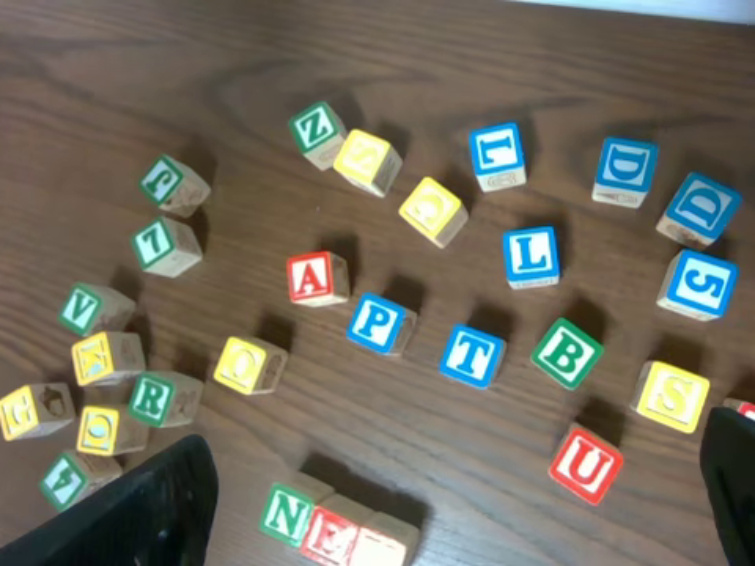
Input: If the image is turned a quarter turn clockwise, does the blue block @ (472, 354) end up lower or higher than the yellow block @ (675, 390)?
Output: Higher.
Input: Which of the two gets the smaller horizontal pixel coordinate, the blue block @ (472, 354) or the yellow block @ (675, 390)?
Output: The blue block.
